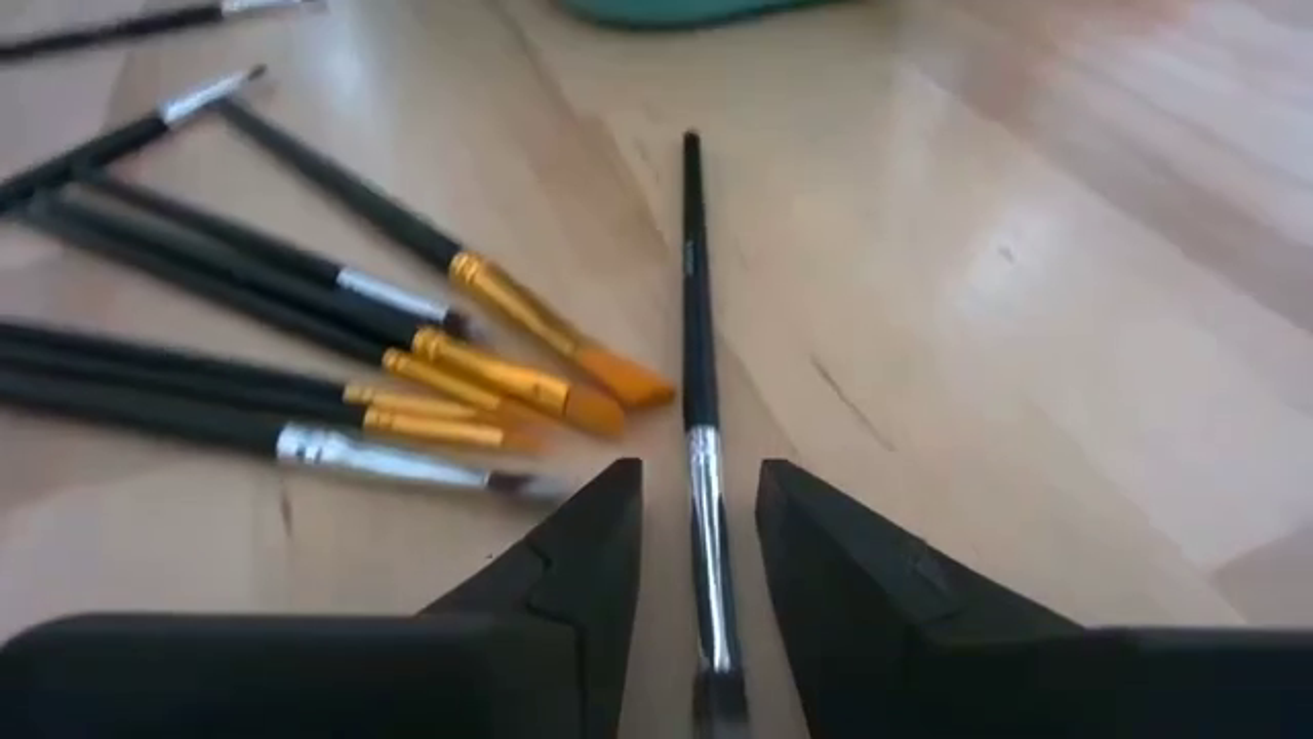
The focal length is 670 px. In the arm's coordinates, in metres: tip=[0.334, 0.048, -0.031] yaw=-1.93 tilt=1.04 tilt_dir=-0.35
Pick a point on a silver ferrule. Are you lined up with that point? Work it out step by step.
Silver ferrule: pixel (312, 448)
Where the gripper would land, going straight down: (714, 495)
Offset right in the image ≈ -0.073 m
Offset up in the image ≈ 0.011 m
Image right, in the arm's axes = (cos(yaw), sin(yaw)) = (cos(-1.93), sin(-1.93)) = (-0.352, -0.936)
Image up, in the arm's axes = (-sin(yaw), cos(yaw)) = (0.936, -0.352)
Move = offset right × image right + offset up × image up = -0.073 × (-0.352, -0.936) + 0.011 × (0.936, -0.352) = (0.036, 0.064) m
New position = tip + move = (0.334, 0.048) + (0.036, 0.064) = (0.370, 0.112) m
Length of the move = √(0.036² + 0.064²) = 0.073 m
Lined up (within 0.02 m)? 0.073 ≥ 0.02, so no
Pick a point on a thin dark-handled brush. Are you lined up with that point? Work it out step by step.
Thin dark-handled brush: pixel (719, 688)
Where the gripper would land, going straight down: (714, 495)
Offset right in the image ≈ -0.001 m
Offset up in the image ≈ -0.030 m
Image right, in the arm's axes = (cos(yaw), sin(yaw)) = (cos(-1.93), sin(-1.93)) = (-0.352, -0.936)
Image up, in the arm's axes = (-sin(yaw), cos(yaw)) = (0.936, -0.352)
Move = offset right × image right + offset up × image up = -0.001 × (-0.352, -0.936) + (-0.030) × (0.936, -0.352) = (-0.028, 0.011) m
New position = tip + move = (0.334, 0.048) + (-0.028, 0.011) = (0.306, 0.059) m
Length of the move = √((-0.028)² + 0.011²) = 0.030 m
Lined up (within 0.02 m)? 0.030 ≥ 0.02, so no
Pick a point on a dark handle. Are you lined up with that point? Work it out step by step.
Dark handle: pixel (403, 226)
Where the gripper would land, going straight down: (714, 495)
Offset right in the image ≈ -0.071 m
Offset up in the image ≈ 0.075 m
Image right, in the arm's axes = (cos(yaw), sin(yaw)) = (cos(-1.93), sin(-1.93)) = (-0.352, -0.936)
Image up, in the arm's axes = (-sin(yaw), cos(yaw)) = (0.936, -0.352)
Move = offset right × image right + offset up × image up = -0.071 × (-0.352, -0.936) + 0.075 × (0.936, -0.352) = (0.095, 0.040) m
New position = tip + move = (0.334, 0.048) + (0.095, 0.040) = (0.429, 0.088) m
Length of the move = √(0.095² + 0.040²) = 0.103 m
Lined up (within 0.02 m)? 0.103 ≥ 0.02, so no
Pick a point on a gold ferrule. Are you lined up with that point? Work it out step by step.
Gold ferrule: pixel (526, 382)
Where the gripper would land, going straight down: (714, 495)
Offset right in the image ≈ -0.035 m
Offset up in the image ≈ 0.024 m
Image right, in the arm's axes = (cos(yaw), sin(yaw)) = (cos(-1.93), sin(-1.93)) = (-0.352, -0.936)
Image up, in the arm's axes = (-sin(yaw), cos(yaw)) = (0.936, -0.352)
Move = offset right × image right + offset up × image up = -0.035 × (-0.352, -0.936) + 0.024 × (0.936, -0.352) = (0.035, 0.024) m
New position = tip + move = (0.334, 0.048) + (0.035, 0.024) = (0.369, 0.072) m
Length of the move = √(0.035² + 0.024²) = 0.042 m
Lined up (within 0.02 m)? 0.042 ≥ 0.02, so no
